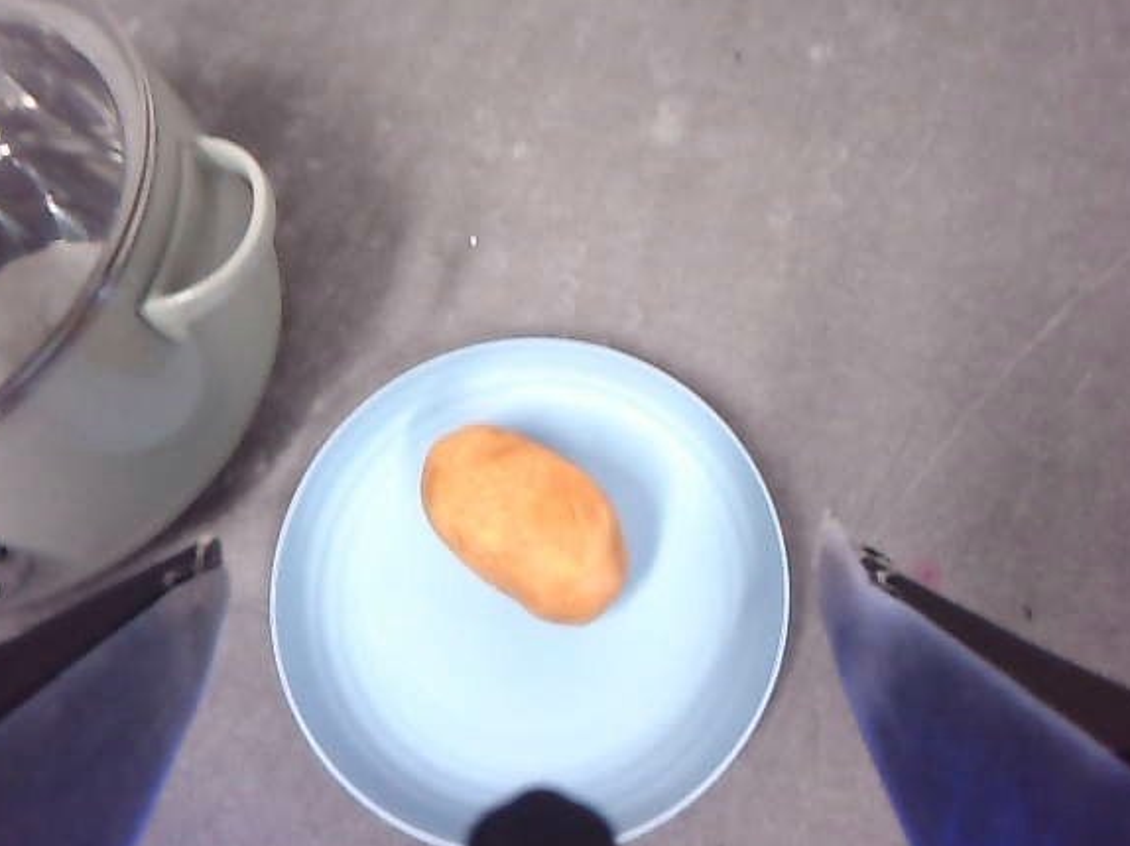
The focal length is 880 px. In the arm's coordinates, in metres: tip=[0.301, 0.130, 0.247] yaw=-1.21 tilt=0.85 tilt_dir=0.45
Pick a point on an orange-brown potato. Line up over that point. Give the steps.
Orange-brown potato: pixel (522, 516)
Where the gripper would land: (579, 732)
Gap right in the picture: about -0.017 m
Gap up in the picture: about 0.065 m
Picture right, in the arm's axes = (cos(yaw), sin(yaw)) = (cos(-1.21), sin(-1.21)) = (0.353, -0.936)
Picture up, in the arm's axes = (-sin(yaw), cos(yaw)) = (0.936, 0.353)
Move = gap right * picture right + gap up * picture up = -0.017 * (0.353, -0.936) + 0.065 * (0.936, 0.353) = (0.055, 0.039) m
Goal = tip + move = (0.301, 0.130) + (0.055, 0.039) = (0.356, 0.169) m
Length of the move = sqrt(0.055^2 + 0.039^2) = 0.067 m
Already lined up (within 0.02 m)? 0.067 >= 0.02, so no
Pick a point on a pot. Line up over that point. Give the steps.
Pot: pixel (67, 197)
Where the gripper would land: (579, 732)
Gap right in the picture: about -0.236 m
Gap up in the picture: about 0.233 m
Picture right, in the arm's axes = (cos(yaw), sin(yaw)) = (cos(-1.21), sin(-1.21)) = (0.353, -0.936)
Picture up, in the arm's axes = (-sin(yaw), cos(yaw)) = (0.936, 0.353)
Move = gap right * picture right + gap up * picture up = -0.236 * (0.353, -0.936) + 0.233 * (0.936, 0.353) = (0.135, 0.303) m
Goal = tip + move = (0.301, 0.130) + (0.135, 0.303) = (0.436, 0.433) m
Length of the move = sqrt(0.135^2 + 0.303^2) = 0.332 m
Already lined up (within 0.02 m)? 0.332 >= 0.02, so no
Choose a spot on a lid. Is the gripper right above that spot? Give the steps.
Lid: pixel (14, 97)
Where the gripper would land: (579, 732)
Gap right in the picture: about -0.240 m
Gap up in the picture: about 0.252 m
Picture right, in the arm's axes = (cos(yaw), sin(yaw)) = (cos(-1.21), sin(-1.21)) = (0.353, -0.936)
Picture up, in the arm's axes = (-sin(yaw), cos(yaw)) = (0.936, 0.353)
Move = gap right * picture right + gap up * picture up = -0.240 * (0.353, -0.936) + 0.252 * (0.936, 0.353) = (0.151, 0.314) m
Goal = tip + move = (0.301, 0.130) + (0.151, 0.314) = (0.452, 0.444) m
Length of the move = sqrt(0.151^2 + 0.314^2) = 0.348 m
Lined up (within 0.02 m)? 0.348 >= 0.02, so no
